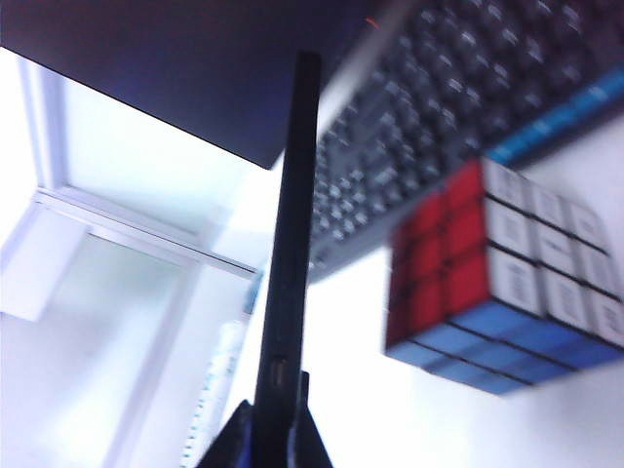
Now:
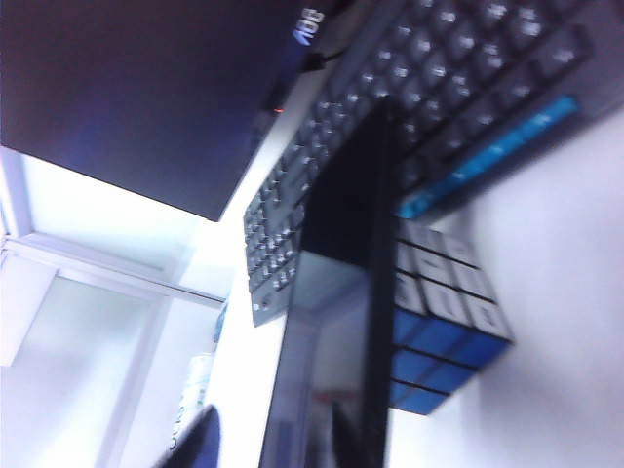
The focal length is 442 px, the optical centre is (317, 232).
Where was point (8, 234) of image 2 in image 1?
[41, 186]
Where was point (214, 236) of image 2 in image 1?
[254, 197]
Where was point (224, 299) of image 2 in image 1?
[255, 270]
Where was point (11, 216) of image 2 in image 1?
[44, 166]
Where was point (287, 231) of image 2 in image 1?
[356, 173]
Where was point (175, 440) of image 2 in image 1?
[201, 409]
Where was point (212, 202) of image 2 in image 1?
[265, 147]
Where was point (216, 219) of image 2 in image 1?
[270, 167]
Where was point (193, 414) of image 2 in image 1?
[222, 384]
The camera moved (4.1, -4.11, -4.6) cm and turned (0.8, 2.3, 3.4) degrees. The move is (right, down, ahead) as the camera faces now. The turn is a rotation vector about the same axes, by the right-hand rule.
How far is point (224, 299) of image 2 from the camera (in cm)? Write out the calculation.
Match in image 1: (255, 270)
Lens distortion: small
With the camera's turn undone = (255, 270) rotated by (-0.8, -2.3, -3.4) degrees = (239, 281)
Parallax in y = 281 - 299 = -18 px
Pixels from centre = 281 - 232 = 49 px
Depth = (focal length * move down - pixels from centre * move ahead) / parallax = (442 * (-4.11) - 49 * (-4.6)) / (-18) = (-1816.62 - (-225.4)) / (-18) = -1591.22 / (-18) = 88.4 cm
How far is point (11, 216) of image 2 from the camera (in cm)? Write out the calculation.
Match in image 1: (44, 166)
Lens distortion: small
With the camera's turn undone = (44, 166) rotated by (-0.8, -2.3, -3.4) degrees = (16, 188)
Parallax in y = 188 - 216 = -28 px
Pixels from centre = 188 - 232 = -44 px
Depth = (focal length * move down - pixels from centre * move ahead) / parallax = (442 * (-4.11) - (-44) * (-4.6)) / (-28) = (-1816.62 - 202.4) / (-28) = -2019.02 / (-28) = 72.1 cm
